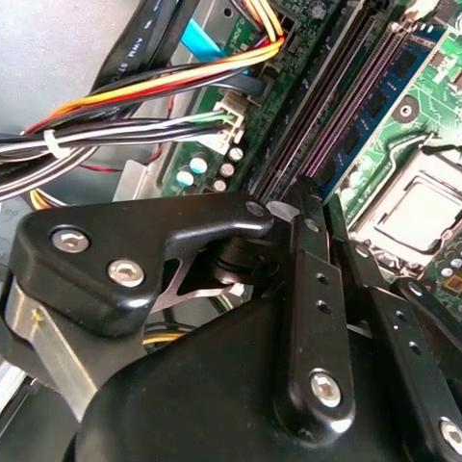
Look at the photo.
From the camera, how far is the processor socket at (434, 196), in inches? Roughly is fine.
7in

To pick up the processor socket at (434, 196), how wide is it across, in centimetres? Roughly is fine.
6cm

